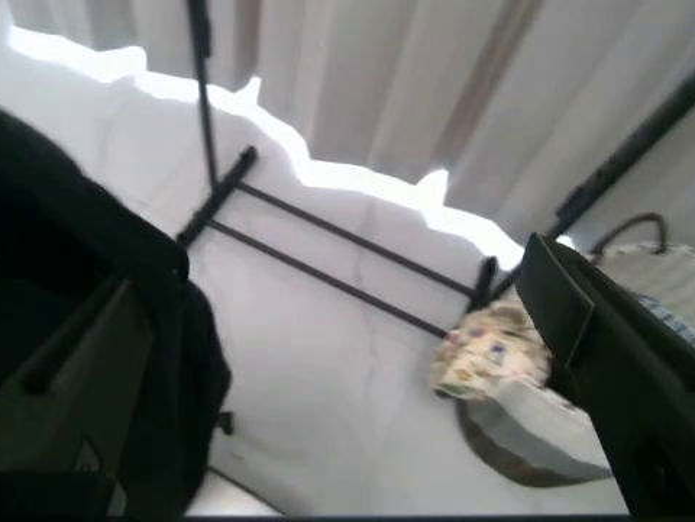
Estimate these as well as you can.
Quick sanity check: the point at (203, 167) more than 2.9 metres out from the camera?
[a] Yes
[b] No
[b]
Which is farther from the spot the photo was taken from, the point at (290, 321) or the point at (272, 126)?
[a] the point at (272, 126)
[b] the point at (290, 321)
[a]
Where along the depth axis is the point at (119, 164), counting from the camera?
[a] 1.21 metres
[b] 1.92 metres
[a]
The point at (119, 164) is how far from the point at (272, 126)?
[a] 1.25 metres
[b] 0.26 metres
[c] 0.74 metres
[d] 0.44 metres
[d]
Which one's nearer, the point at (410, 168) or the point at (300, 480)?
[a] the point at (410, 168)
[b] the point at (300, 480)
[b]
